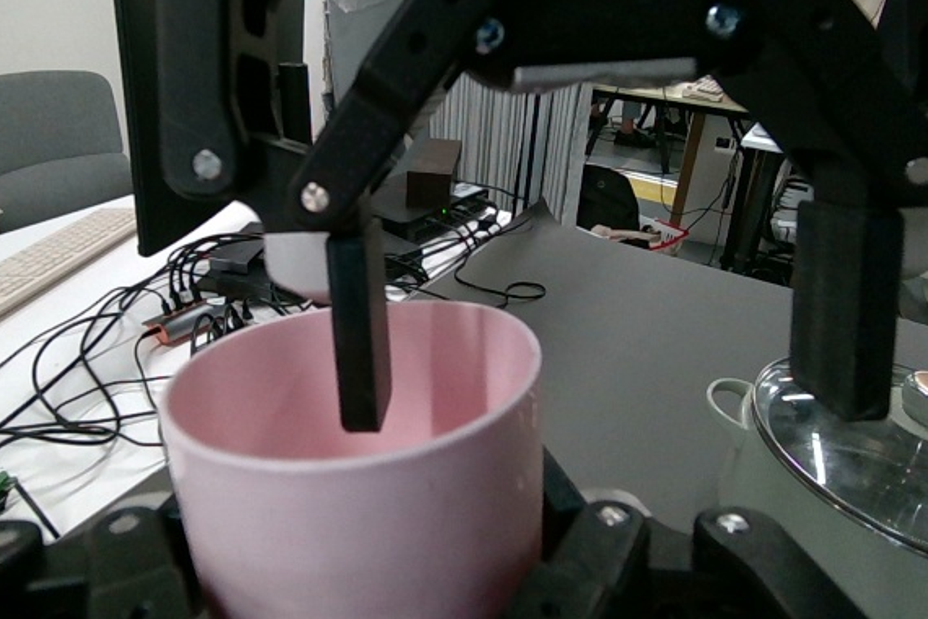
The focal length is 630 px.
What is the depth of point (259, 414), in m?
0.137
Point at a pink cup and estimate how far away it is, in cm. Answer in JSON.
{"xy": [363, 492], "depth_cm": 8.7}
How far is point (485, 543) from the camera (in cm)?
9.9
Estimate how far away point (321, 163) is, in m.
0.112
